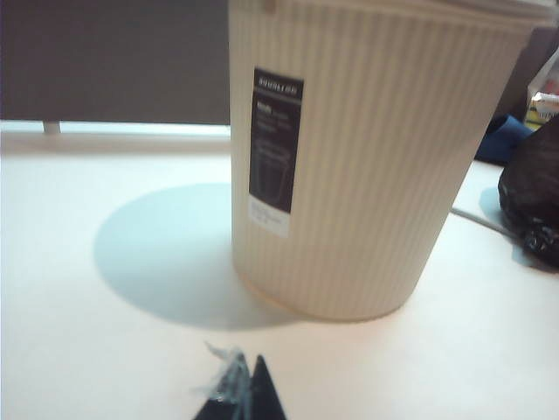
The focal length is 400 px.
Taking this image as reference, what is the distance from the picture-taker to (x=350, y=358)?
1.004 ft

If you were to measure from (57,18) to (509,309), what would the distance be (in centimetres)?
69.1

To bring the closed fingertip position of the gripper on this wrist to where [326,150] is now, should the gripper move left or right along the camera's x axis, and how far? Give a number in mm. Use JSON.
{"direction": "right", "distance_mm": 35}

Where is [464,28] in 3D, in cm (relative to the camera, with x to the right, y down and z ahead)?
(9.5, -9.8, 21.4)

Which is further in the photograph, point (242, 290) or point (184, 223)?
point (184, 223)

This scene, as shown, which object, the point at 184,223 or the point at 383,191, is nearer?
the point at 383,191

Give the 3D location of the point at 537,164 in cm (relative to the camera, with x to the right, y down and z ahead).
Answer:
(31.9, -6.0, 50.8)

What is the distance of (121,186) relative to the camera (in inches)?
20.10

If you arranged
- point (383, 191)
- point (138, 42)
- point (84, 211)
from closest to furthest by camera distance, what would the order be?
1. point (383, 191)
2. point (84, 211)
3. point (138, 42)

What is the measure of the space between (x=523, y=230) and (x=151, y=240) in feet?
1.447

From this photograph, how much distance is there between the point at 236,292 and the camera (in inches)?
14.05

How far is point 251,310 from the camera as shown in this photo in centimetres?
33.8

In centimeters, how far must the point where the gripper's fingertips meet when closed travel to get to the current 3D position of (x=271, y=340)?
22.6

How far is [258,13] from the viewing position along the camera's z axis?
243mm

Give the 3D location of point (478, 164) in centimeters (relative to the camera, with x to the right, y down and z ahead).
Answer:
(37.4, -9.0, 78.0)

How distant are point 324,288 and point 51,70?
0.557 m

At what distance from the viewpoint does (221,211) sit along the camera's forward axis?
486 millimetres

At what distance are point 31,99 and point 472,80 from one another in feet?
2.096

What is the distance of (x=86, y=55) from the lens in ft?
2.007

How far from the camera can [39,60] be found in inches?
23.44

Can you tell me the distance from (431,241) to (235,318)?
17.6cm

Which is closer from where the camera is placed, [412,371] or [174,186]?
[412,371]

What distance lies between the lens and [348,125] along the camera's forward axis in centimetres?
24.8

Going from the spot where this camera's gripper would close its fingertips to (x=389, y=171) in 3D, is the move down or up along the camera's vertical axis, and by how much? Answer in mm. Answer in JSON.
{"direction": "up", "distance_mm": 64}

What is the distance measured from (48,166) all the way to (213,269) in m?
0.317

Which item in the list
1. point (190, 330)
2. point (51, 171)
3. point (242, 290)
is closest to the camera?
point (190, 330)

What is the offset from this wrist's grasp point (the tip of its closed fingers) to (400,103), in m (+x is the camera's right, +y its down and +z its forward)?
(0.077, -0.102, 0.142)
